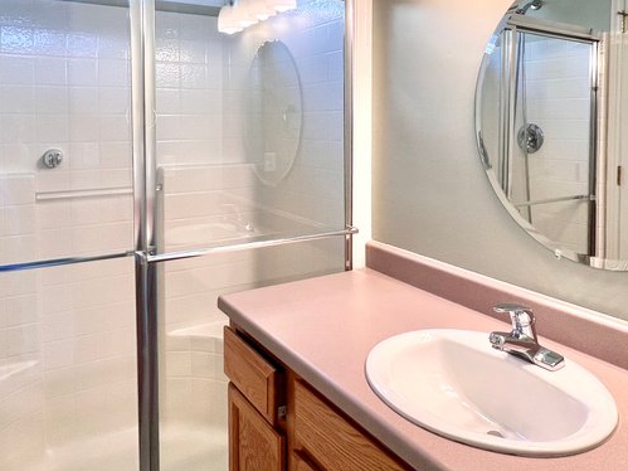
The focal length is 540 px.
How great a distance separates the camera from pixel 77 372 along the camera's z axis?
2.08 m

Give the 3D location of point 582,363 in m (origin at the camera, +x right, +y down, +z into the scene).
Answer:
(0.59, 0.27, 1.20)

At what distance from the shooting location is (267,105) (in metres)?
1.92

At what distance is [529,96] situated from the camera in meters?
1.29

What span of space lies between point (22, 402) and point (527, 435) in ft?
5.44

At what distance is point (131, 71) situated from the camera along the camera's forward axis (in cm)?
158

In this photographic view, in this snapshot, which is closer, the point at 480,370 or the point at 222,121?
the point at 480,370

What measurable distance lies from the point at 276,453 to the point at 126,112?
103 centimetres

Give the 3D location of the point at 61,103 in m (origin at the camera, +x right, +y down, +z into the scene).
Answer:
(-0.81, -0.44, 1.75)

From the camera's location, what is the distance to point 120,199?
68.3 inches

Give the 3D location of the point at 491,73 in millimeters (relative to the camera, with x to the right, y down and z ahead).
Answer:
(481, -441, 1367)

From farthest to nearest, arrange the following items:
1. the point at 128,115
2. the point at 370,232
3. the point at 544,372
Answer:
1. the point at 370,232
2. the point at 128,115
3. the point at 544,372

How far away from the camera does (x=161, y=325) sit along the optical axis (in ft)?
5.99

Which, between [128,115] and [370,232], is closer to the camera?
[128,115]

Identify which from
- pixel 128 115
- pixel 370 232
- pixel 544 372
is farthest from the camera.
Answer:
pixel 370 232

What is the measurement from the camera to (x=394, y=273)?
6.01 feet

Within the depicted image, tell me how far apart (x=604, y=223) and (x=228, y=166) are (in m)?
1.20

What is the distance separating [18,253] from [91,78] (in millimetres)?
608

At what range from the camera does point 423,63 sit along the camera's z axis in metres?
1.61

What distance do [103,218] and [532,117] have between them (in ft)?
4.49

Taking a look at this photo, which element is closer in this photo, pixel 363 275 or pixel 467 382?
pixel 467 382

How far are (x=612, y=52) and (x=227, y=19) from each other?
1211 mm

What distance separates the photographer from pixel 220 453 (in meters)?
2.05
